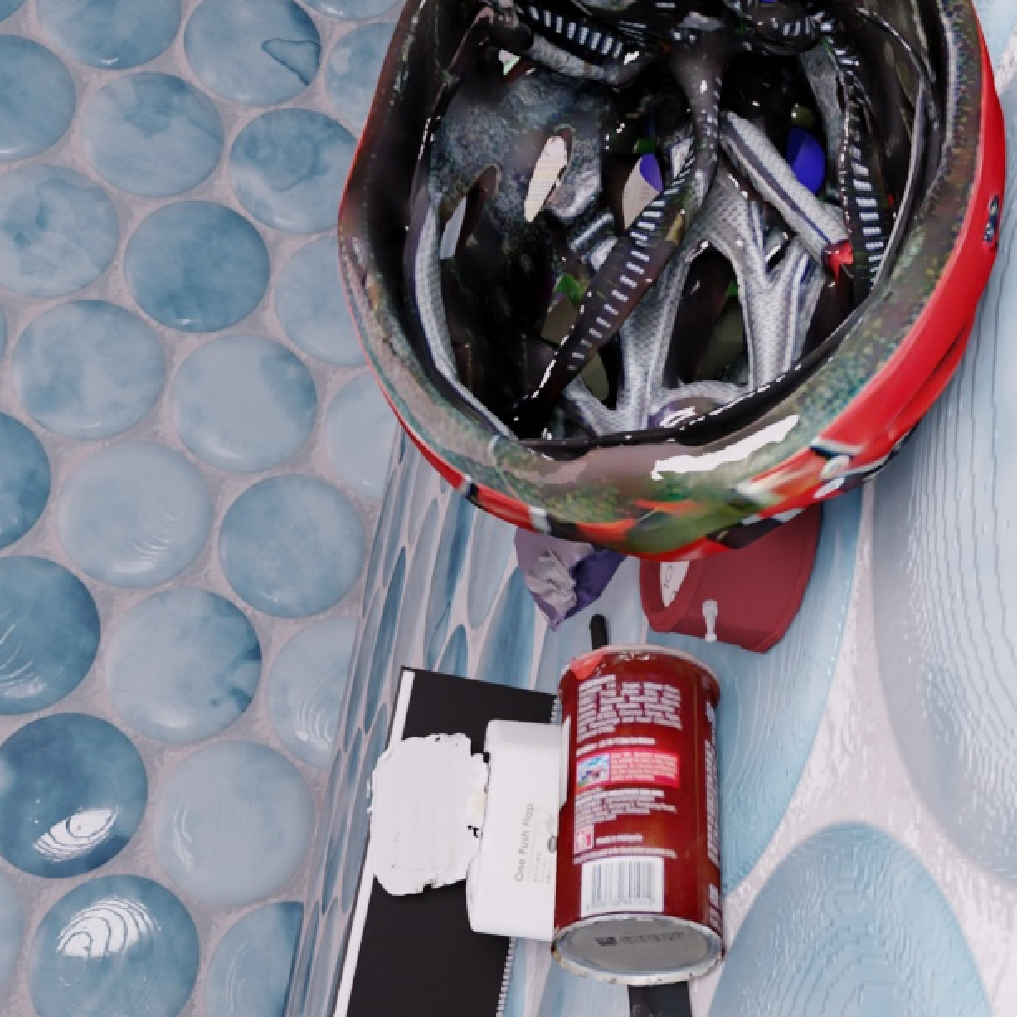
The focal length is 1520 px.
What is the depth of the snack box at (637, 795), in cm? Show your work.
Opposite edges: (637, 645), (637, 987)
True size: about 14.2 cm
Size in the image = 987 - 645 = 342 px
Distance = focal length * true size / size in the image = 1520 * 14.2 / 342 = 63.1 cm
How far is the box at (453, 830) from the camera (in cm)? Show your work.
Opposite edges: (498, 719), (498, 936)
True size: about 12.0 cm
Size in the image = 936 - 719 = 217 px
Distance = focal length * true size / size in the image = 1520 * 12.0 / 217 = 84.1 cm
